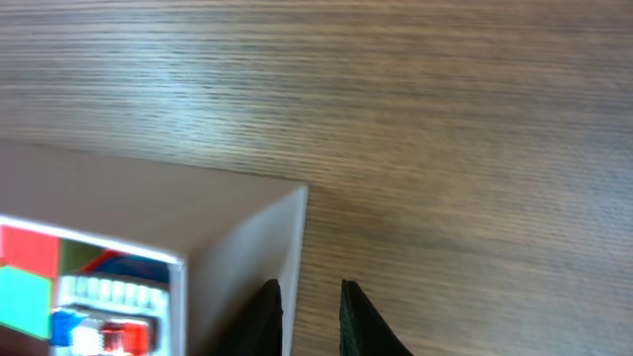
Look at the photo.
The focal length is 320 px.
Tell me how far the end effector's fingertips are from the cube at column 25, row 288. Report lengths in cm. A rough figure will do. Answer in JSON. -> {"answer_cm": 10}
